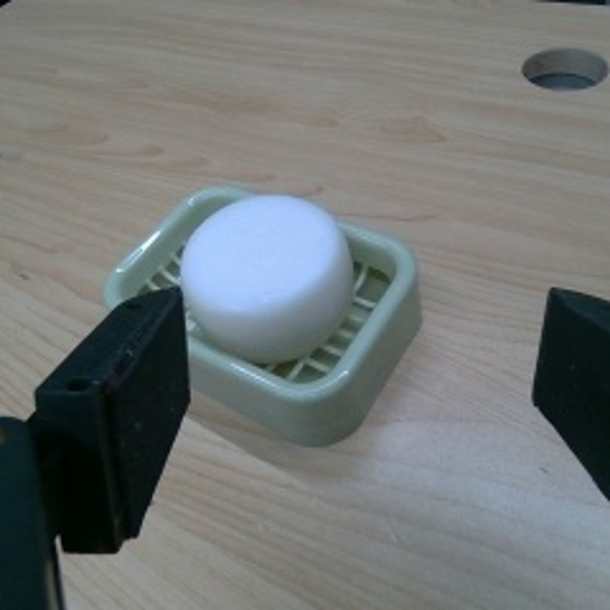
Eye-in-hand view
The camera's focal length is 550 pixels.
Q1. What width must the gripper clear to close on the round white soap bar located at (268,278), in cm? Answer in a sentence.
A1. The physical width of the round white soap bar located at (268,278) comes out to 6.3 cm.

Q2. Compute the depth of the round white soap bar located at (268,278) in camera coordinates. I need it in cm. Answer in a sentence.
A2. The round white soap bar located at (268,278) sits 19.7 cm from the camera.

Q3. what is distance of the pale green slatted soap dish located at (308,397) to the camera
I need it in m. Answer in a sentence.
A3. The distance between the lens and the pale green slatted soap dish located at (308,397) is 0.188 m.

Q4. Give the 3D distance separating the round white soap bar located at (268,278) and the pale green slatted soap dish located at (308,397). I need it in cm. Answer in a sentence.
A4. The Euclidean distance from the round white soap bar located at (268,278) to the pale green slatted soap dish located at (308,397) measures 4.4 cm.

